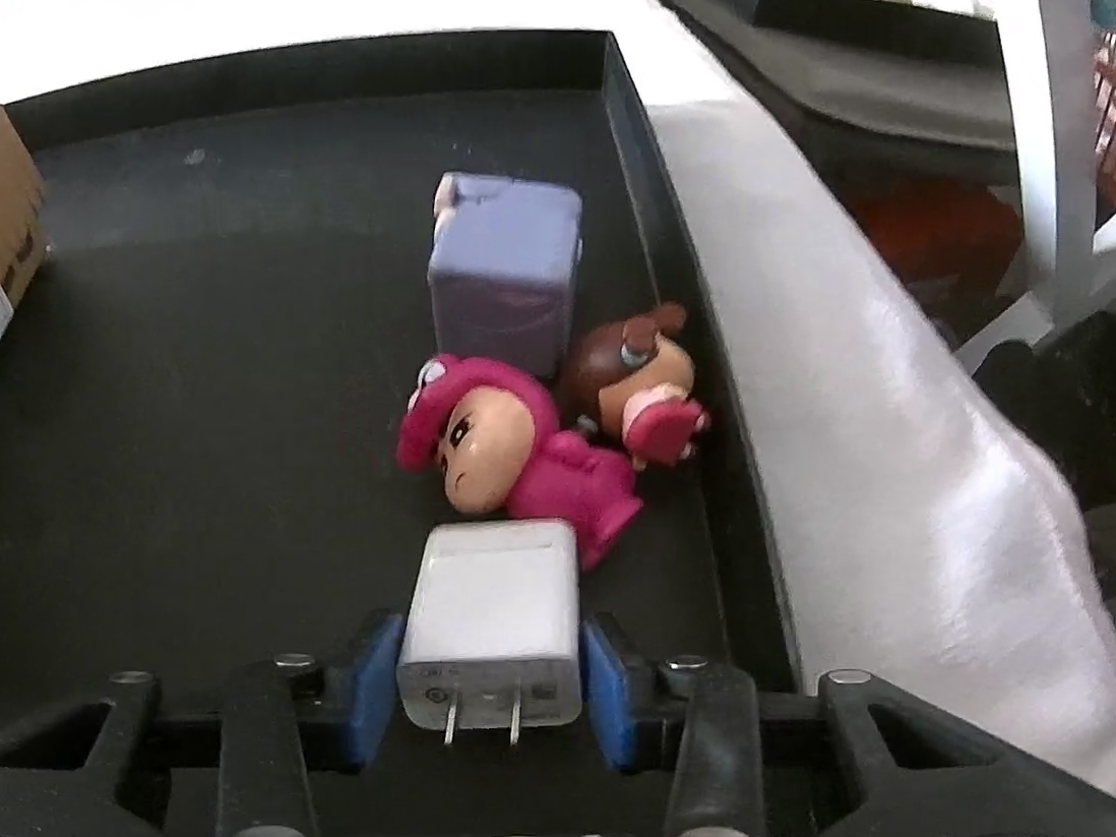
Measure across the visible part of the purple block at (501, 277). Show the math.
True span ≈ 3.8 cm
Opposite edges: (428, 268), (575, 286)
Span in the image = √((575 − 428)² + (286 − 268)²) = 148 px
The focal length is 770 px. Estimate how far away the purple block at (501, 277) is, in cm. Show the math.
Distance from the camera = focal length × true span / span in the image = 770 × 3.8 / 148 = 19.8 cm
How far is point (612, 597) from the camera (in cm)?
18.0
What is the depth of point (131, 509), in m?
0.195
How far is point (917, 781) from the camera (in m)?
0.061
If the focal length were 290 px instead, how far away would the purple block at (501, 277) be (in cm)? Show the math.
Distance from the camera = focal length × true span / span in the image = 290 × 3.8 / 148 = 7.4 cm
